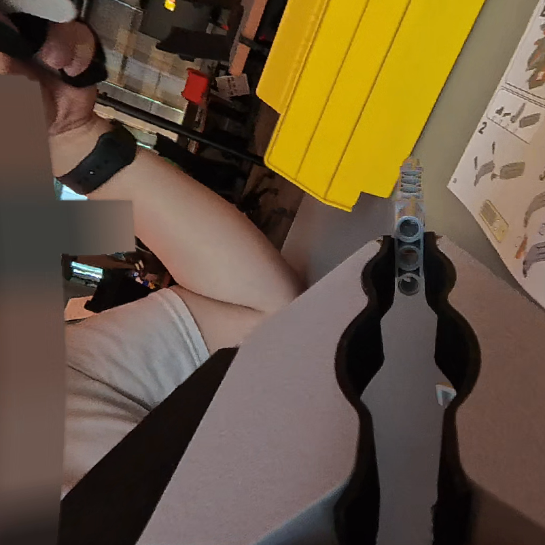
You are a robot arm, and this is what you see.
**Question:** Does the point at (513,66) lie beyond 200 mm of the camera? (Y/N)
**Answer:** Y

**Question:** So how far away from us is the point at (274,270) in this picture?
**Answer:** 539 mm

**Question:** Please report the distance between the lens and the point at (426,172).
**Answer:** 373 mm

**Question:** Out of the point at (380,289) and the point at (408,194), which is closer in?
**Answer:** the point at (380,289)

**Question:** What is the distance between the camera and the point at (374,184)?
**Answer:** 418 mm

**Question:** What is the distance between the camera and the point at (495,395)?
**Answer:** 78 mm

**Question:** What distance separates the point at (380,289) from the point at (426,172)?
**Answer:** 274 mm

